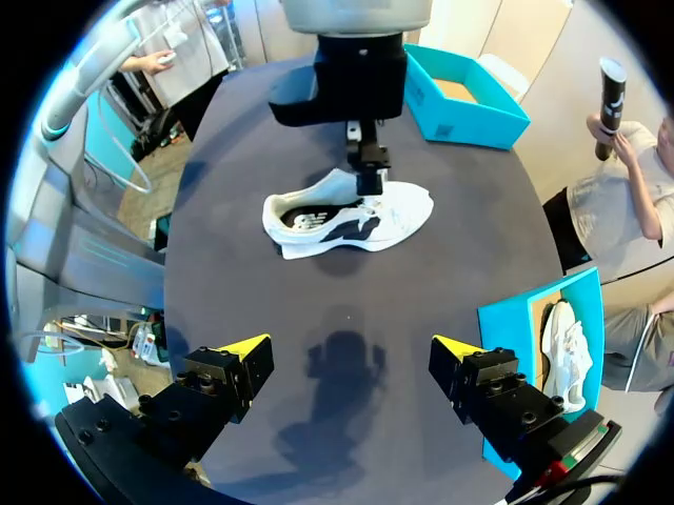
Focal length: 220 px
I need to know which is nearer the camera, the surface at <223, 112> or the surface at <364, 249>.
the surface at <364, 249>
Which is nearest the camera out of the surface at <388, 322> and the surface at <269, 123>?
the surface at <388, 322>
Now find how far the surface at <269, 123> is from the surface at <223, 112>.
roughly 21.9 cm
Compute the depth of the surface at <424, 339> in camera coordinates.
roughly 35.5 cm
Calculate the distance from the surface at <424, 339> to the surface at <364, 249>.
roughly 19.2 cm
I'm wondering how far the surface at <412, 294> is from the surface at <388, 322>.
roughly 6.6 cm
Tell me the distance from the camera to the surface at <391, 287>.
roughly 37.7 cm
